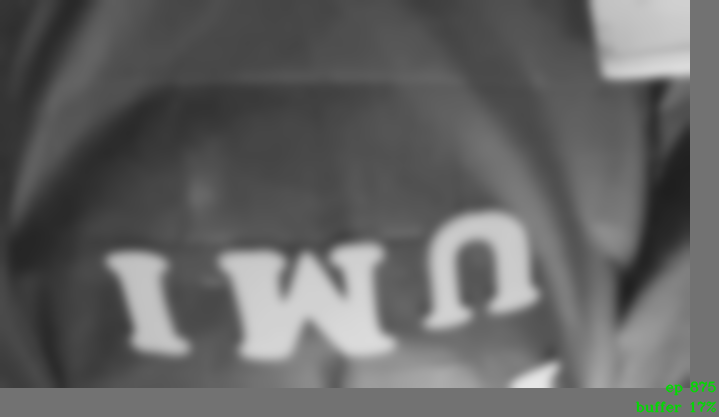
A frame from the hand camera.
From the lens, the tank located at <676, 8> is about 50 cm away.
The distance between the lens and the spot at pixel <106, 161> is 77 cm.
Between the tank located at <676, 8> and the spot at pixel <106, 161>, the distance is 110 cm.
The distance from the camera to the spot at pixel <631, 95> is 87 cm.
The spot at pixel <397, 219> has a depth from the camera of 87 cm.
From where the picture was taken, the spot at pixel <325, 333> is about 87 cm away.
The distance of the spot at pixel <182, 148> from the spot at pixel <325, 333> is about 51 cm.
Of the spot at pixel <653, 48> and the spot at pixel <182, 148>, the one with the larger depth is the spot at pixel <182, 148>.
